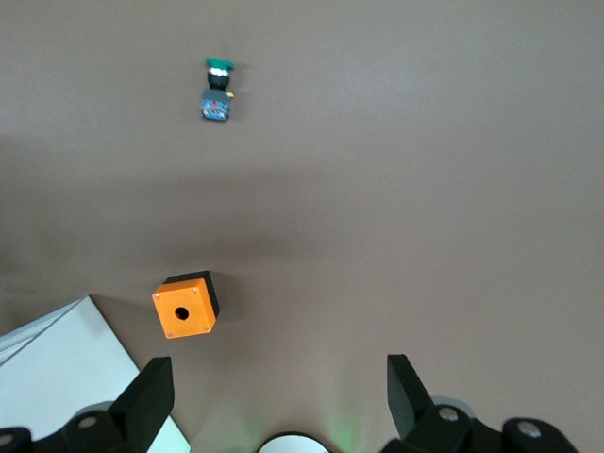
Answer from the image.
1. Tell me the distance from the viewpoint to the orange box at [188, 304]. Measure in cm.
54.3
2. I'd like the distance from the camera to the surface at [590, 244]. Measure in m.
0.567
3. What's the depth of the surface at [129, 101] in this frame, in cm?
52.3
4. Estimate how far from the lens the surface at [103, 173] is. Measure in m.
0.553
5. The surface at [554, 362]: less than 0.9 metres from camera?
Yes
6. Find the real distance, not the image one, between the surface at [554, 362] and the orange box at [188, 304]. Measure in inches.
24.6
